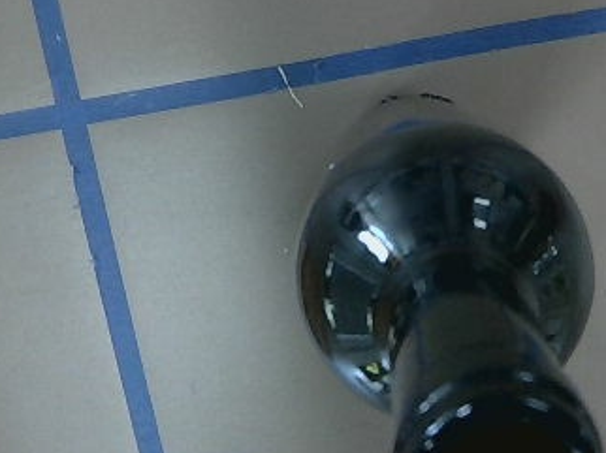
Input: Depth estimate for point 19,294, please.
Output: Its depth is about 38.1 cm.
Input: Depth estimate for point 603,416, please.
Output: Its depth is about 37.6 cm.
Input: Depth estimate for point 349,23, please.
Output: Its depth is about 34.6 cm.
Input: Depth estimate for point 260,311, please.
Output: Its depth is about 37.6 cm.
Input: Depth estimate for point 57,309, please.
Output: Its depth is about 38.2 cm.
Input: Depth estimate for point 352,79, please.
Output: Its depth is about 35.1 cm.
